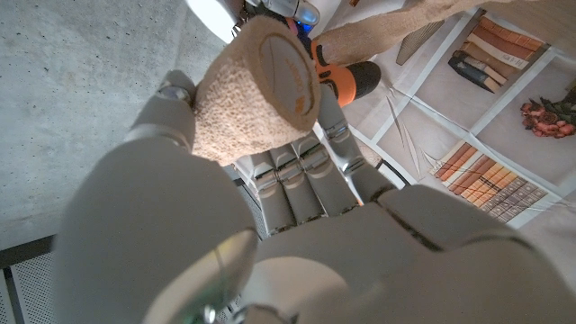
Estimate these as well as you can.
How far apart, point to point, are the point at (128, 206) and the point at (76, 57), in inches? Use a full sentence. The estimated distance from the point at (76, 57) to the point at (128, 206) is 34.9 in.
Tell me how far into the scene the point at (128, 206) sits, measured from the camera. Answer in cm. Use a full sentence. The point at (128, 206) sits 4.2 cm from the camera.
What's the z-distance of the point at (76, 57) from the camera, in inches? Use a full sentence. The point at (76, 57) lies at roughly 24.1 in from the camera.
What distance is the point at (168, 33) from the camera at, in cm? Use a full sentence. The point at (168, 33) has a depth from the camera of 74.3 cm.
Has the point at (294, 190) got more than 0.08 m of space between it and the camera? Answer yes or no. Yes
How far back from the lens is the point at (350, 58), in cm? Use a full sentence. The point at (350, 58) sits 24.9 cm from the camera.
